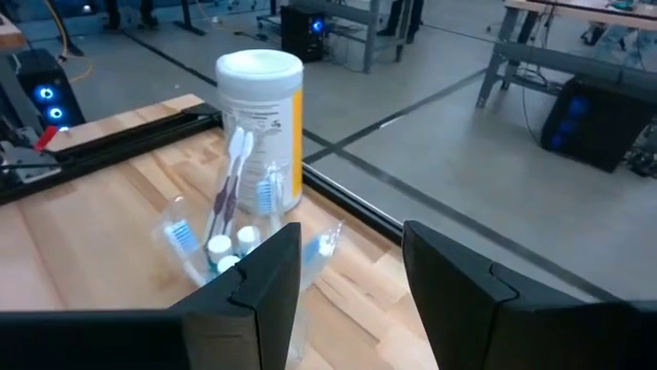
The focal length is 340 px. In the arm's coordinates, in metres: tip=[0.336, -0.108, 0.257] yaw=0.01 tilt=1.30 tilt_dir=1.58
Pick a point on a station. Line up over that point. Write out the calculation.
Station: at (354, 256)
Where the gripper would land: below the image
Error right in the image ≈ 0.027 m
Error up in the image ≈ 0.227 m
Image right, in the arm's axes = (cos(yaw), sin(yaw)) = (cos(0.01), sin(0.01)) = (1.000, 0.010)
Image up, in the arm's axes = (-sin(yaw), cos(yaw)) = (-0.010, 1.000)
Move = error right × image right + error up × image up = 0.027 × (1.000, 0.010) + 0.227 × (-0.010, 1.000) = (0.025, 0.227) m
Target = tip + move = (0.336, -0.108) + (0.025, 0.227) = (0.361, 0.119) m
Length of the move = √(0.025² + 0.227²) = 0.228 m
Lined up before the move (within 0.02 m)? 0.228 ≥ 0.02, so no
